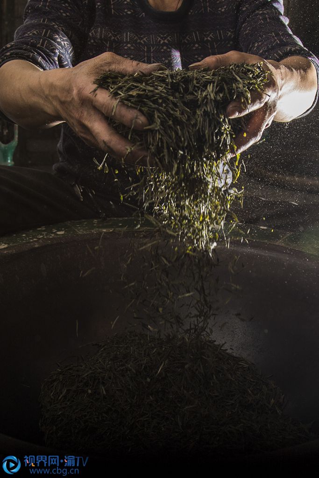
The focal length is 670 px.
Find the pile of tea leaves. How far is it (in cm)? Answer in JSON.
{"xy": [164, 402], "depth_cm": 100.2}
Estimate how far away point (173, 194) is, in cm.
102.9
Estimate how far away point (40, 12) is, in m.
1.375
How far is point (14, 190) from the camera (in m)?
1.261
